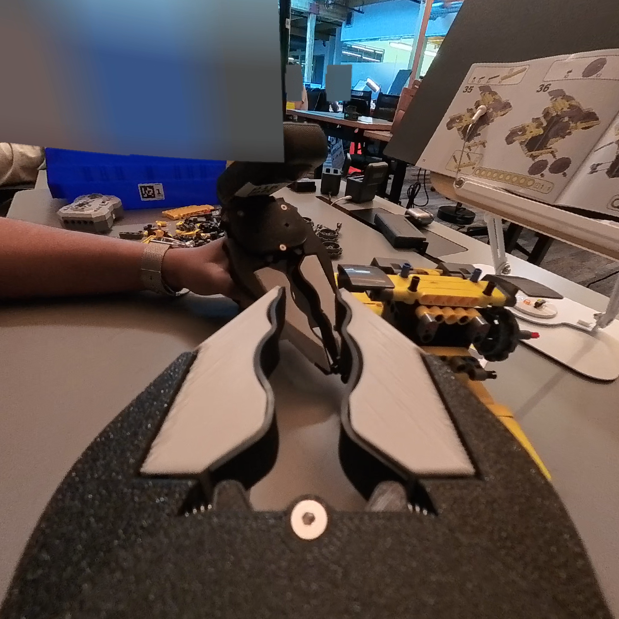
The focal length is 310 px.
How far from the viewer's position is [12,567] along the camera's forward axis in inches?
6.17

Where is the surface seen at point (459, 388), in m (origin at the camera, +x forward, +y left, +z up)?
(0.081, -0.040, -0.021)

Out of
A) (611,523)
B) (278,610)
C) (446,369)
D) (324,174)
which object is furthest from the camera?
(324,174)

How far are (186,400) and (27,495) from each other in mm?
193

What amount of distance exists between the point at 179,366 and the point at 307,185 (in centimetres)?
78.0

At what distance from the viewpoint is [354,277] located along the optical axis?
173 mm

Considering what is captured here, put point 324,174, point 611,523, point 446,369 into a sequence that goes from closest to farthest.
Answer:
point 446,369 < point 611,523 < point 324,174

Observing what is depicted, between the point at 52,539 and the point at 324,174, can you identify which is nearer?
the point at 52,539

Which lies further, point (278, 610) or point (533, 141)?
point (533, 141)

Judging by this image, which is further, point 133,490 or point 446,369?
point 446,369

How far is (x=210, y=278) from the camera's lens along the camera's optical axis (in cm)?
29.5

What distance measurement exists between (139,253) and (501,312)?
32.7 cm

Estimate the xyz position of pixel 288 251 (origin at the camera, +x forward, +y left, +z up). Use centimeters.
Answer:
(27.8, 1.8, 5.1)

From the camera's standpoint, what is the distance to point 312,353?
0.253 m

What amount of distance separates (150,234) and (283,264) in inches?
12.17

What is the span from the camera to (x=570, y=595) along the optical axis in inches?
1.75

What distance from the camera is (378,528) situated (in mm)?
49

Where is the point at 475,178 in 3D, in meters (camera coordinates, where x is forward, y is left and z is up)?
(0.358, -0.190, 0.149)

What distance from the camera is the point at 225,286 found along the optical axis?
11.36 inches

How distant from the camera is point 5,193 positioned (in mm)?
861

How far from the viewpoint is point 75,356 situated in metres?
0.280

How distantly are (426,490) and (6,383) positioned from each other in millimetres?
324

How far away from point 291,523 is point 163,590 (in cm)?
2.0
